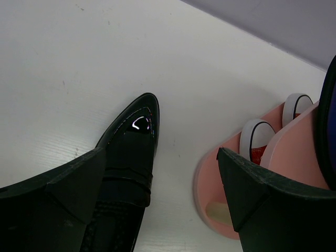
Prompt: What's the approach-axis offset to the bottom tier located at [210, 178] from the fingertips?
Response: Approx. 83 mm

Prompt: Please say if the bottom tier located at [210, 178] is on the left or right of the tool.
Response: Right

